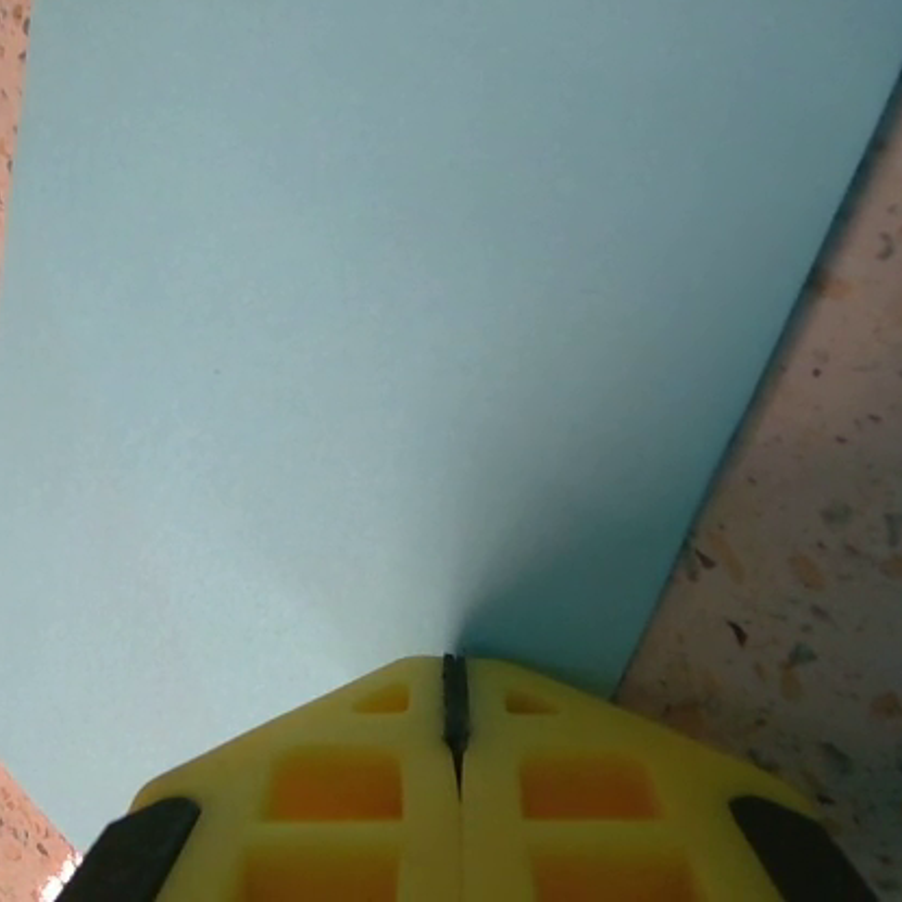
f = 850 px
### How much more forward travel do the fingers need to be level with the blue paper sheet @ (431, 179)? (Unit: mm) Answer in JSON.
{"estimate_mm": 17}

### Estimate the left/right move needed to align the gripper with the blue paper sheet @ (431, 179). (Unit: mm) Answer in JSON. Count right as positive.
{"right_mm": -3}

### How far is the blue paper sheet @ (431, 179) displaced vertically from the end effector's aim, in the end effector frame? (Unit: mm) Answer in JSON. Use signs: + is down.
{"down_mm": -53}

